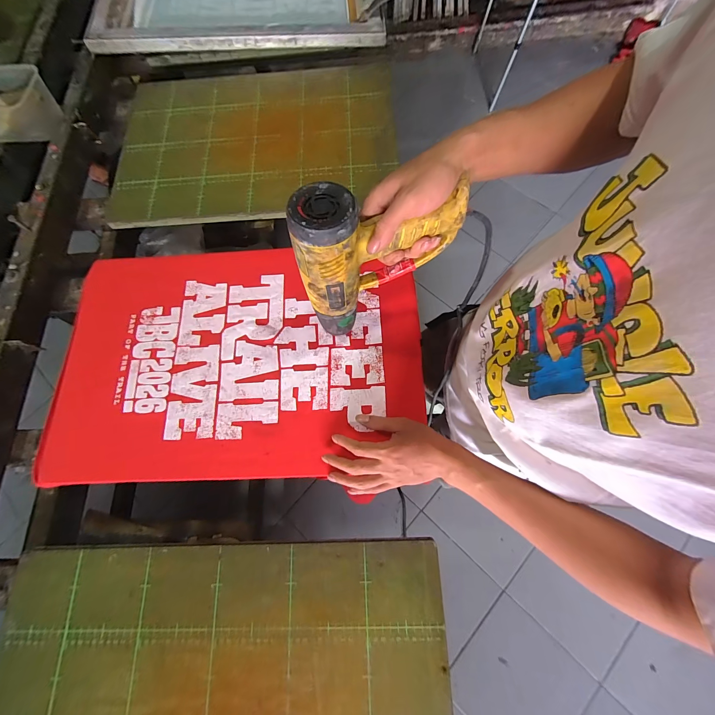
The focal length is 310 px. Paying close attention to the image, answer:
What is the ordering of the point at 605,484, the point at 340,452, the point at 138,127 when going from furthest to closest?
the point at 138,127, the point at 340,452, the point at 605,484

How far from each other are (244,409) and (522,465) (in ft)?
1.311

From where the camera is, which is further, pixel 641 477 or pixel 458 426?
pixel 458 426

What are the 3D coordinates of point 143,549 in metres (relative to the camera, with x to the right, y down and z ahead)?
(-0.307, 0.276, 0.442)

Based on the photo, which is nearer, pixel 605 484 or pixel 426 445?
pixel 605 484

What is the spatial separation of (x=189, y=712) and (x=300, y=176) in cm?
84.8

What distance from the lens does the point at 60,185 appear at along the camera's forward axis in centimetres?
62.5

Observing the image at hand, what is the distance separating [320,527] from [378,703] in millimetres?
958

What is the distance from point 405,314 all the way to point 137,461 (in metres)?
0.480

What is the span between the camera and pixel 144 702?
0.387m

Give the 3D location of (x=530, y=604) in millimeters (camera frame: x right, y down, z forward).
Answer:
(654, 937, 1165)

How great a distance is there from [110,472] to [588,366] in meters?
0.620

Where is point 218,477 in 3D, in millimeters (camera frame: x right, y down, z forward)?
(-209, 181, 463)

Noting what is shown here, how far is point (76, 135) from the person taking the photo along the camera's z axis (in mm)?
651

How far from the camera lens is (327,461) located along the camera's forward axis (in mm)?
441

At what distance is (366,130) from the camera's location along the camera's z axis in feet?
2.156

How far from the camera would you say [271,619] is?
0.407m

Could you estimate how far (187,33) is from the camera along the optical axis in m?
0.708

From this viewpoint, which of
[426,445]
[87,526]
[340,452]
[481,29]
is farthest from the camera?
[481,29]

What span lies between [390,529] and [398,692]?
946 mm

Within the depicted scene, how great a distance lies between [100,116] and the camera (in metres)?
0.714

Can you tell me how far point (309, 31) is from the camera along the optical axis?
0.702m
